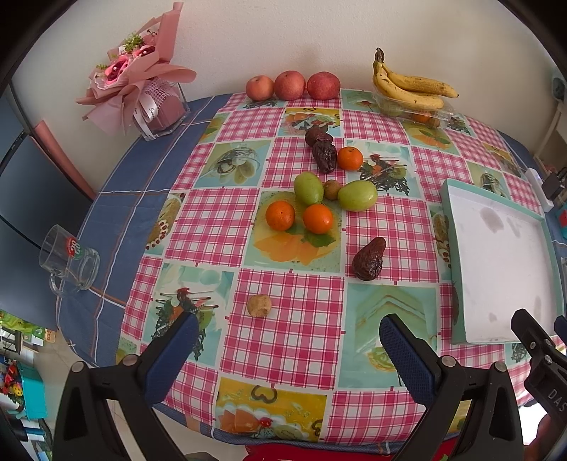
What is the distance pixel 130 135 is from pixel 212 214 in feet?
1.664

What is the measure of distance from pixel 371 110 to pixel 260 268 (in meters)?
0.420

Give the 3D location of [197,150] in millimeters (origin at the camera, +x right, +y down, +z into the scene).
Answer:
(-181, -201, 381)

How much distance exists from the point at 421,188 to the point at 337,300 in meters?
0.221

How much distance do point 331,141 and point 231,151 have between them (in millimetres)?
178

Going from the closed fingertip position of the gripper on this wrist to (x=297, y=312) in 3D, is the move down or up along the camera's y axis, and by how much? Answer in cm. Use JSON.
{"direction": "down", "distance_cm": 3.2}

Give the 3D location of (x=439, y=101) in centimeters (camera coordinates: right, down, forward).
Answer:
(32.8, -31.8, 29.9)

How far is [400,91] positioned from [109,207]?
657mm

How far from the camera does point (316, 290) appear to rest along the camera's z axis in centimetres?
23.5

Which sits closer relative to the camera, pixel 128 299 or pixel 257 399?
pixel 257 399

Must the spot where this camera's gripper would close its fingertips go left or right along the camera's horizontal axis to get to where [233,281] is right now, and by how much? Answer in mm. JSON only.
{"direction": "left", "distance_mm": 64}

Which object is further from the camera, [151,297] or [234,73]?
[234,73]

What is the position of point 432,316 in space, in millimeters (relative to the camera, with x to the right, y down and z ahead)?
(168, 78, 202)

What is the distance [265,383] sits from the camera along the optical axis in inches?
7.61

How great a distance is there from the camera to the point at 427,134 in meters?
0.330

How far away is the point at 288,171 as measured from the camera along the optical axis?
319mm

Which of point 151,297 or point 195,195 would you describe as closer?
point 151,297

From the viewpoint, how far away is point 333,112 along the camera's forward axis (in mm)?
381

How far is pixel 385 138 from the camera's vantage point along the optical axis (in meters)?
0.328

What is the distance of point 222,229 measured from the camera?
0.286 metres

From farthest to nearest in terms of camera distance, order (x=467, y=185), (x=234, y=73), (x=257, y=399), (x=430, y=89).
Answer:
1. (x=234, y=73)
2. (x=430, y=89)
3. (x=467, y=185)
4. (x=257, y=399)

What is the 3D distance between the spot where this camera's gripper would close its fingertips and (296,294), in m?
0.107

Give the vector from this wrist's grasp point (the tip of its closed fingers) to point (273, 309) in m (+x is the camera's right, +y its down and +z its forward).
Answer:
(-0.014, 0.030, 0.101)

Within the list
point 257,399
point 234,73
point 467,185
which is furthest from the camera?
point 234,73

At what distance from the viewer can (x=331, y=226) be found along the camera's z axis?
250 millimetres

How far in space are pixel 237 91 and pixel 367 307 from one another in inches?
24.91

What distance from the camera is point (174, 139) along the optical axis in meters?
0.422
